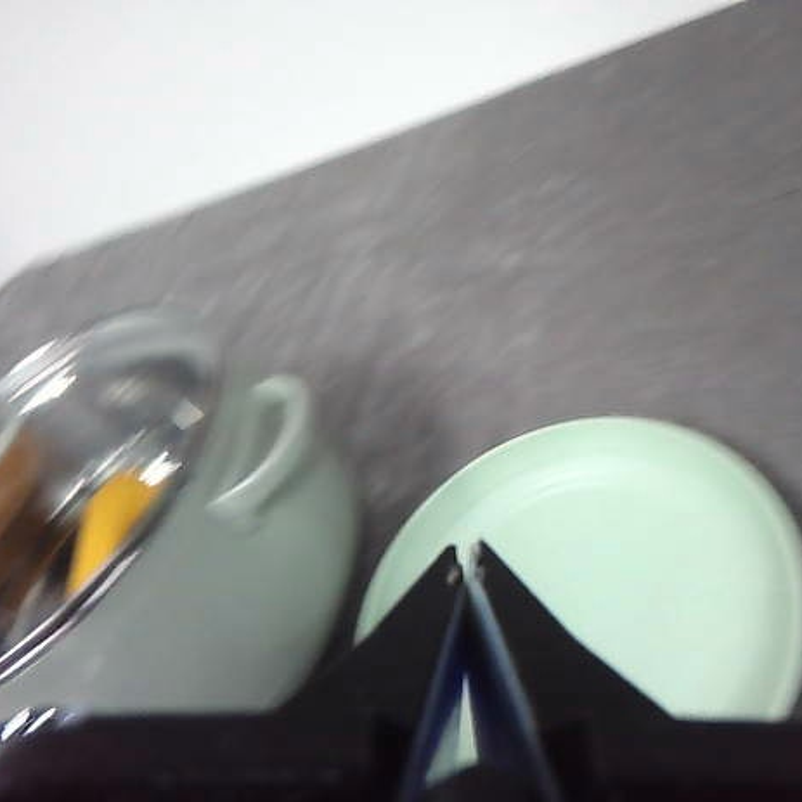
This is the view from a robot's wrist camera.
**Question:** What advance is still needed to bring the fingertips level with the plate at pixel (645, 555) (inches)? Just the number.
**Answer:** 7.6

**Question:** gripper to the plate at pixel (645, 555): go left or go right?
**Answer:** right

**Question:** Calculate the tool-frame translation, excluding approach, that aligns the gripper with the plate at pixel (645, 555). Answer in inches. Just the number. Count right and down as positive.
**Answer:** 3.2, 4.6

